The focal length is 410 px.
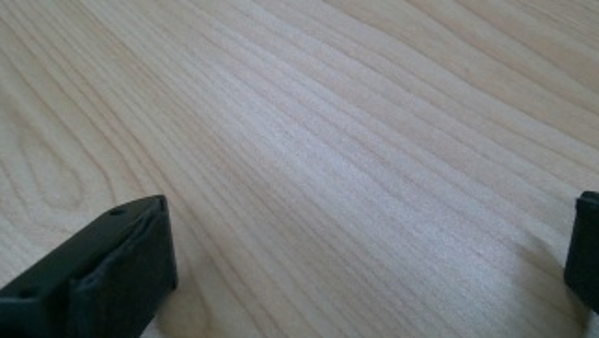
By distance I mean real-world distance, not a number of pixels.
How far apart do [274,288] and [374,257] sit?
0.03 meters

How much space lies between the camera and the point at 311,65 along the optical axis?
0.415 ft

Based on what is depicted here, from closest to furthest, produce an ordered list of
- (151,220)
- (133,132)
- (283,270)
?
(151,220) → (283,270) → (133,132)

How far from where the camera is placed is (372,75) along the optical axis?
0.403ft

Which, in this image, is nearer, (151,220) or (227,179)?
(151,220)

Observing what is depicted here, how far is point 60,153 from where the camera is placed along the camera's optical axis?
4.63 inches

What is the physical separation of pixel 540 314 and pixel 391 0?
10.7cm

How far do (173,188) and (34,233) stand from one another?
0.04m

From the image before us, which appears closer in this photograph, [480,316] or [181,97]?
[480,316]

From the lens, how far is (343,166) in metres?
0.11

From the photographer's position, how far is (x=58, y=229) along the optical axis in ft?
0.35

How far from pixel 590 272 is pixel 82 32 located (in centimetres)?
15.8

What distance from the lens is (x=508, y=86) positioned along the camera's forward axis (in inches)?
4.62

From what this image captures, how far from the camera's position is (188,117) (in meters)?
0.12

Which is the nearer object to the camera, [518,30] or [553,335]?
[553,335]

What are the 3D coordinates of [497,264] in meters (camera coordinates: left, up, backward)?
(-0.047, -0.023, -0.093)

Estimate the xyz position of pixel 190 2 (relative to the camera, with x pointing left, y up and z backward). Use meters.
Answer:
(0.037, 0.057, -0.144)

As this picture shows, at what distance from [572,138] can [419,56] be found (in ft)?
0.17

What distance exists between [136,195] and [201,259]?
0.085ft

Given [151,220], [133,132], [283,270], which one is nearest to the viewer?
[151,220]

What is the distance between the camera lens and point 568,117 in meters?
0.11

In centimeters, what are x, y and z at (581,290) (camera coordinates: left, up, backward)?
(-6.1, -2.6, -8.2)

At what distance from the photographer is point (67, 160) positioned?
116 millimetres
